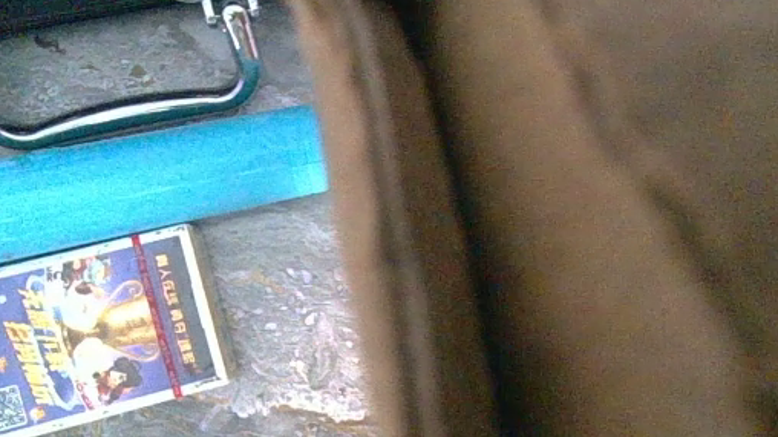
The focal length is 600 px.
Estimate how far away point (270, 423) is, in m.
0.237
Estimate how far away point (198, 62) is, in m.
0.232
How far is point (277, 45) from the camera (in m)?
0.237
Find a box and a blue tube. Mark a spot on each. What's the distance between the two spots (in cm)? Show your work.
Box: at (81, 336), depth: about 20.9 cm
Blue tube: at (37, 203), depth: about 19.3 cm
Gap in the image plane: about 4.5 cm
Depth gap = 20.9 - 19.3 = 1.6 cm
Total distance = sqrt(gap in the image plane^2 + depth gap^2) = sqrt(4.5^2 + 1.6^2) = 4.8 cm
